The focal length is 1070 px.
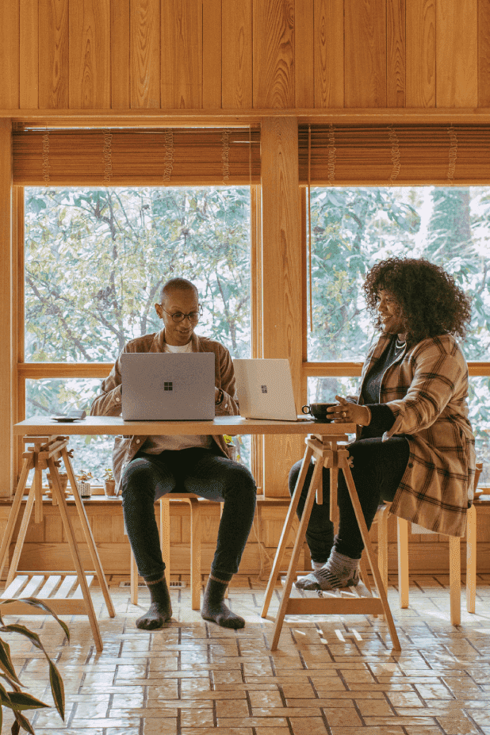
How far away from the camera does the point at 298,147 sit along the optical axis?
4.95 m

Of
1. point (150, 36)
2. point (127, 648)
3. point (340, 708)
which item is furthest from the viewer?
point (150, 36)

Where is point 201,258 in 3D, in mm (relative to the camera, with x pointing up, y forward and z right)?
(521, 5068, -205)

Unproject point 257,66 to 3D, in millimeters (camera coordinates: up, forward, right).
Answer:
(1368, 4785, 56)

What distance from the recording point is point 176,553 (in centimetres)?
505

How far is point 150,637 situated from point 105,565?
3.62ft

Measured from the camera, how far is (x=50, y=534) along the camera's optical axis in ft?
16.5

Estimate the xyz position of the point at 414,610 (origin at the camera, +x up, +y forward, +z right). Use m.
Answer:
(-0.98, 4.45, 0.69)

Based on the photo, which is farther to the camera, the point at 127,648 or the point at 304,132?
the point at 304,132

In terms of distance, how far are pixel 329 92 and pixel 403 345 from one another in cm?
126

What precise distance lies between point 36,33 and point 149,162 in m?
0.78

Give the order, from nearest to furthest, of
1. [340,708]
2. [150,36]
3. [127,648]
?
[340,708] → [127,648] → [150,36]

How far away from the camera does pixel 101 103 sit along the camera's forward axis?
4.81 m

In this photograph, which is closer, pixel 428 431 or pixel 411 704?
pixel 411 704

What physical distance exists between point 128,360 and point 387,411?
99 centimetres

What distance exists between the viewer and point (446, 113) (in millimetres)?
4863

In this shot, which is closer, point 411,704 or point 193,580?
point 411,704

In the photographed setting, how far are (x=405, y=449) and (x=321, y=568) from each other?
0.57 m

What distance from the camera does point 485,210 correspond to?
16.6 feet

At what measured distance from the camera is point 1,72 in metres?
4.78

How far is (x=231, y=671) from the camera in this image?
143 inches

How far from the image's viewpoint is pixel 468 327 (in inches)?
200

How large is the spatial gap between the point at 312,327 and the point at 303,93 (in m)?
1.09
